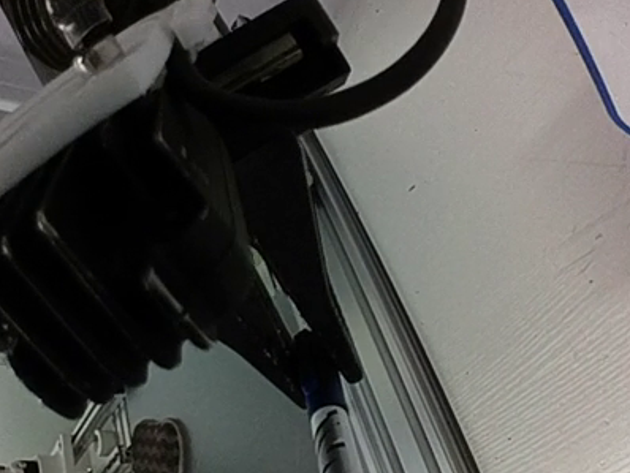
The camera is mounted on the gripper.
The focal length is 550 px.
Between the surface at (616, 114) and the surface at (526, 366), what's the distance? Use a full sentence. -> The surface at (616, 114) and the surface at (526, 366) are 0.156 metres apart.
Distance from the surface at (553, 415) to the surface at (62, 52)? Use a full sentence. -> Taking depth into account, the surface at (62, 52) and the surface at (553, 415) are 0.303 metres apart.
Need the farther of the surface at (526, 366) and the surface at (122, 5) from the camera. Use a full sentence. -> As for the surface at (526, 366) and the surface at (122, 5), the farther away is the surface at (526, 366).
Given 1 metre, is the surface at (380, 320) nearer the camera than that? Answer yes or no. -> yes
If you measured from the camera, would the surface at (394, 325) or the surface at (616, 114) be closer? Use a full sentence. -> Between the surface at (394, 325) and the surface at (616, 114), the one closer to the camera is the surface at (616, 114).
